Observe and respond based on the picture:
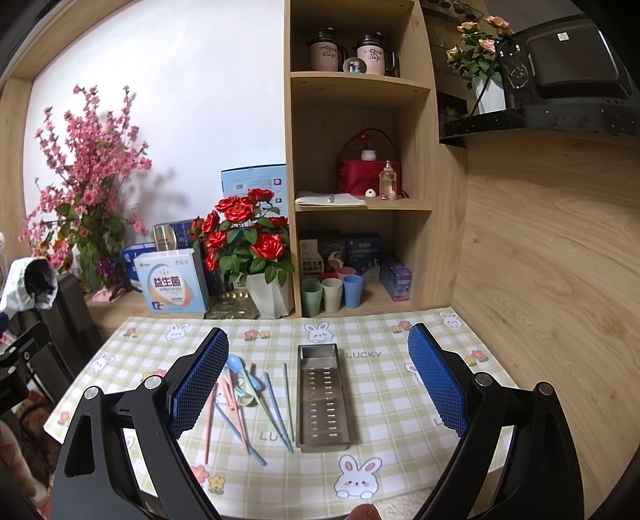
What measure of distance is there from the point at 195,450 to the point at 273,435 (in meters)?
0.161

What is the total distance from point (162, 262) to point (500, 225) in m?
1.076

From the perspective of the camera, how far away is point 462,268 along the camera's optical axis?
720 mm

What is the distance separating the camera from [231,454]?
0.337 meters

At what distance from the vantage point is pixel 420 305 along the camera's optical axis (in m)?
0.794

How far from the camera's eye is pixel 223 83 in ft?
2.549

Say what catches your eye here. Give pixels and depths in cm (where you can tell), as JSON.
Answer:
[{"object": "lowest shelf", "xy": [360, 300], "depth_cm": 91.2}, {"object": "long perforated metal tray", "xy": [323, 400], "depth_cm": 47.1}, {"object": "wooden wall", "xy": [540, 280]}]

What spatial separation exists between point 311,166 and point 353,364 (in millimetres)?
728

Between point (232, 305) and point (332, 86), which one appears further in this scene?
point (232, 305)

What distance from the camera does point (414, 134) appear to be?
0.703m

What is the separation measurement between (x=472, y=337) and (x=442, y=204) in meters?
0.415

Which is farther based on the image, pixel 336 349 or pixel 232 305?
pixel 232 305

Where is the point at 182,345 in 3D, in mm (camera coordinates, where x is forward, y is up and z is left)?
(634, -236, 397)

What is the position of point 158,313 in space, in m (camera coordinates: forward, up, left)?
(0.841, -0.191, 0.635)

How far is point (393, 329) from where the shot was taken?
0.697 metres

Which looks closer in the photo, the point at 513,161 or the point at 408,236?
the point at 513,161

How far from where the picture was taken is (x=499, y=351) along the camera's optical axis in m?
0.510

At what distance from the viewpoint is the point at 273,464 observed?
32.6 cm
